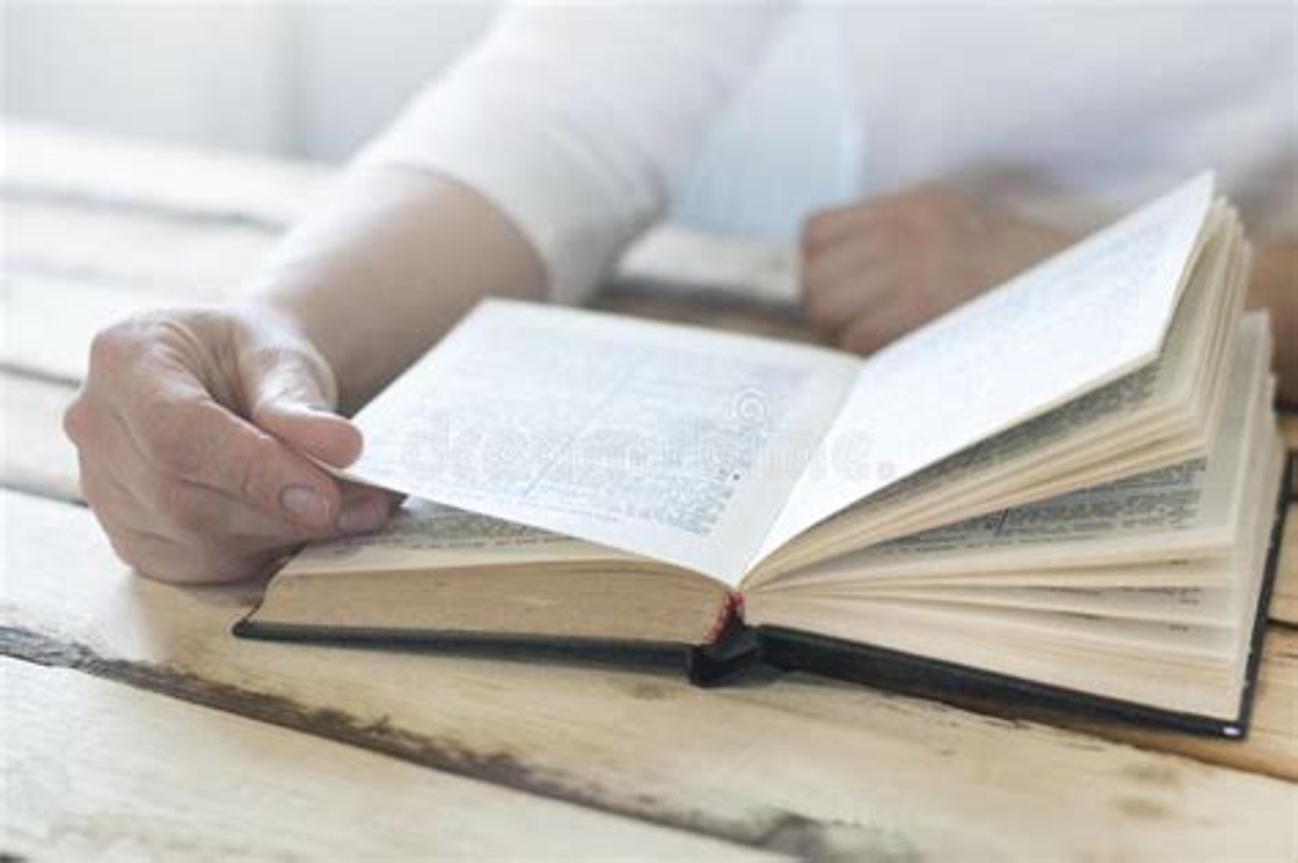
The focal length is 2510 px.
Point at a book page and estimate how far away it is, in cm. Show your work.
Pixel: (609, 428)
Edges: (357, 417), (817, 439)
Size in the image = √((817 - 357)² + (439 - 417)²) = 461 px
True size ≈ 13.4 cm
Distance = focal length × true size / size in the image = 2510 × 13.4 / 461 = 73.0 cm
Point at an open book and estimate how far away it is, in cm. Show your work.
Pixel: (847, 489)
Edges: (280, 571), (1282, 456)
Size in the image = √((1282 - 280)² + (571 - 456)²) = 1009 px
True size ≈ 27.2 cm
Distance = focal length × true size / size in the image = 2510 × 27.2 / 1009 = 67.7 cm
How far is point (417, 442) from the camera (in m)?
0.711
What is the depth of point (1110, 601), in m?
0.651
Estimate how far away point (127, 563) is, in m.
0.730
